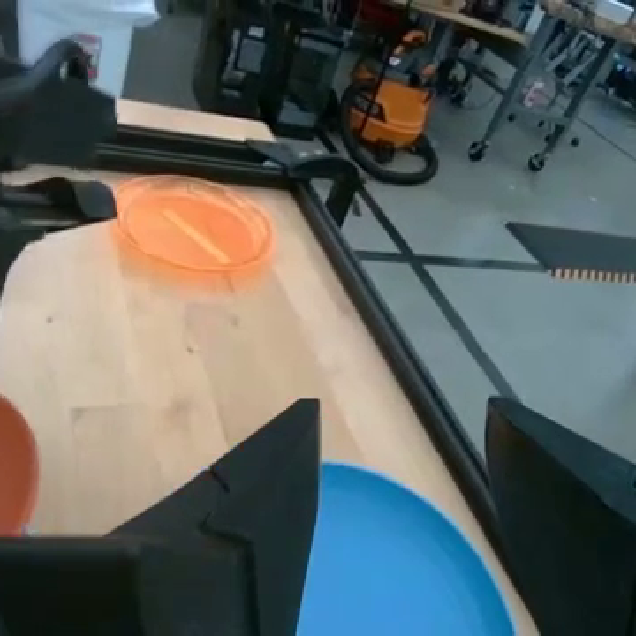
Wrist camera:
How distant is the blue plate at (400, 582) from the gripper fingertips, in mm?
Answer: Estimated at 265 mm.
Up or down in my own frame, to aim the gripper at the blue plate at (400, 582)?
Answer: Move the gripper down.
